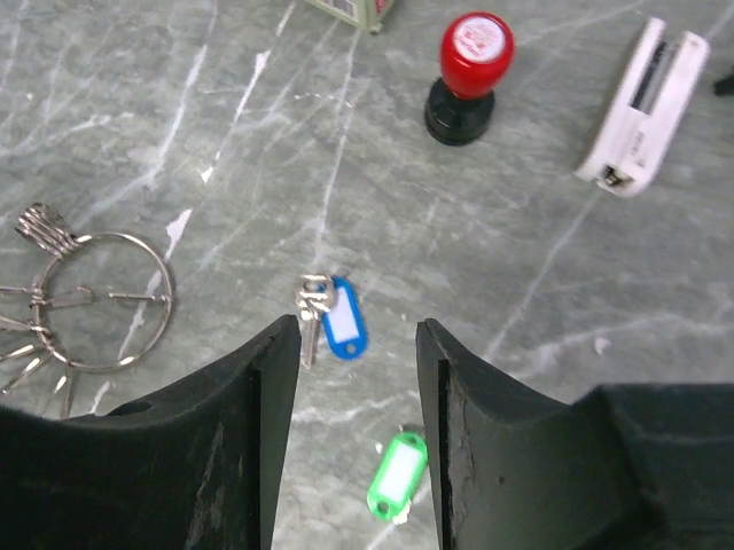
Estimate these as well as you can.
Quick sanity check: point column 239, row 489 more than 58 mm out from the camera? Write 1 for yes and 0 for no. 1
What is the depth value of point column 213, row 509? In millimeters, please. 73 mm
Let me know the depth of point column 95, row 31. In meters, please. 0.299 m
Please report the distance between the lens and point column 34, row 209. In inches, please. 11.0 in
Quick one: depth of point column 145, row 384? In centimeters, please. 26.2 cm
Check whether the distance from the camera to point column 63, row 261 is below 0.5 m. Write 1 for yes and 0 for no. 1
